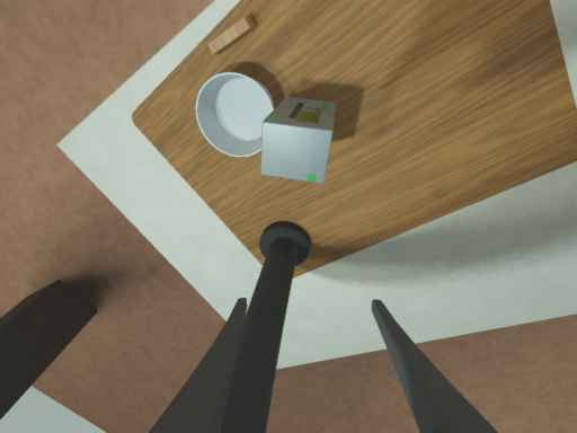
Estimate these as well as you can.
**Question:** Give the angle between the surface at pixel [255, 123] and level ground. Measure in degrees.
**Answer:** 0 deg

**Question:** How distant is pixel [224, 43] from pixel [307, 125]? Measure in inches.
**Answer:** 6.5 inches

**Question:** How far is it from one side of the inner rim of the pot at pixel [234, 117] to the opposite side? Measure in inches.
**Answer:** 3.8 inches

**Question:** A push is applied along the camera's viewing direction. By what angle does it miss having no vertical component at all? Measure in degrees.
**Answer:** 57 deg

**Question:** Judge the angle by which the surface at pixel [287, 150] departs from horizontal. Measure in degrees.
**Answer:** 0 deg

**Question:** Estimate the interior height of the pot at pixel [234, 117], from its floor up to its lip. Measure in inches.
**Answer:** 1.6 inches

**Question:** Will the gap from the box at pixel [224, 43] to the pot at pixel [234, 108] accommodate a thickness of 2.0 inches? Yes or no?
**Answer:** no

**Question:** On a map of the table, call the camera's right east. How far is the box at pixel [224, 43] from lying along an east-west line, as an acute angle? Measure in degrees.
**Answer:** 29 deg

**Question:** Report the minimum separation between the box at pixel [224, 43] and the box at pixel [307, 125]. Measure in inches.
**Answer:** 3.3 inches

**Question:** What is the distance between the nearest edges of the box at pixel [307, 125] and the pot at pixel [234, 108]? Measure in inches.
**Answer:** 0.2 inches

